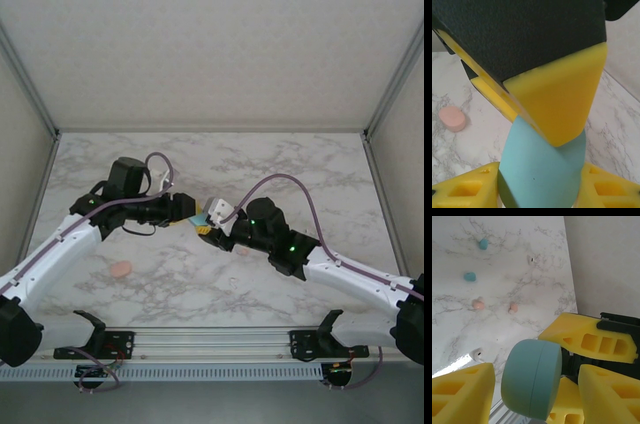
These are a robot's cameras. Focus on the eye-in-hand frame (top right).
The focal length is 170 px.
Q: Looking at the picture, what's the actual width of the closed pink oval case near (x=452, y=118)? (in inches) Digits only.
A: 1.7
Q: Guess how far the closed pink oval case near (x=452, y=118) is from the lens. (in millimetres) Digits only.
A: 343
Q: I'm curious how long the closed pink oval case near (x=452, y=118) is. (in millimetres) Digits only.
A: 61
